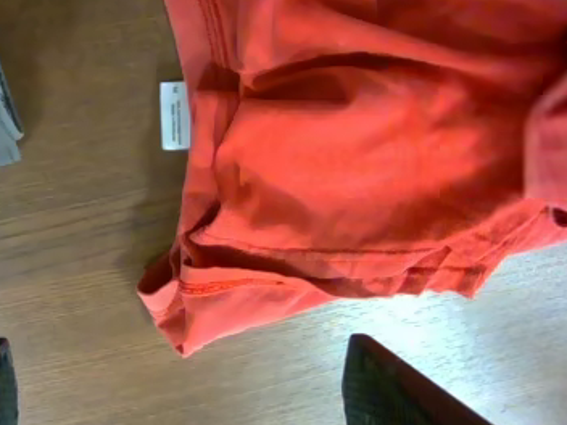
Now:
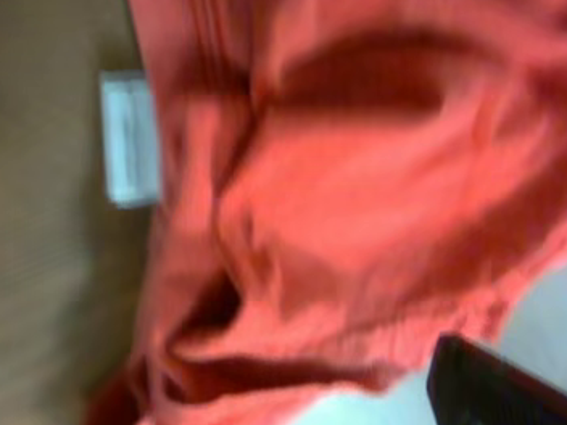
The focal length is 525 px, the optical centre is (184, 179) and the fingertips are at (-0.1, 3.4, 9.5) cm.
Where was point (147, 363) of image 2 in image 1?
[179, 247]
